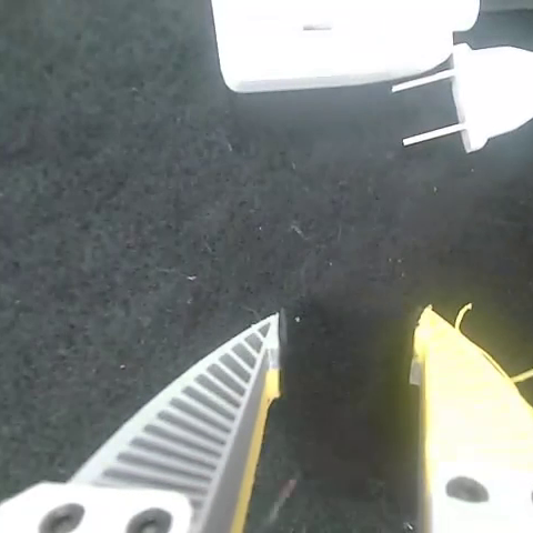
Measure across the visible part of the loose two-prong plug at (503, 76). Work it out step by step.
Physical size ≈ 1.8 cm
Edges: (489, 48), (526, 122)
Size in the image = √((526 − 489)² + (122 − 48)²) = 83 px
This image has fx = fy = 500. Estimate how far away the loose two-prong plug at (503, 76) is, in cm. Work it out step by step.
Distance from the camera = focal length × physical size ÷ size in the image = 500 × 1.8 ÷ 83 = 10.8 cm
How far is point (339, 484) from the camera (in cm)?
14.1
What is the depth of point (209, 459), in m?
0.08
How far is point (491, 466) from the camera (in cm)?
7.8
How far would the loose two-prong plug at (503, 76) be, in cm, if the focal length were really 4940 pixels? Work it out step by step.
Distance from the camera = focal length × physical size ÷ size in the image = 4940 × 1.8 ÷ 83 = 107.1 cm
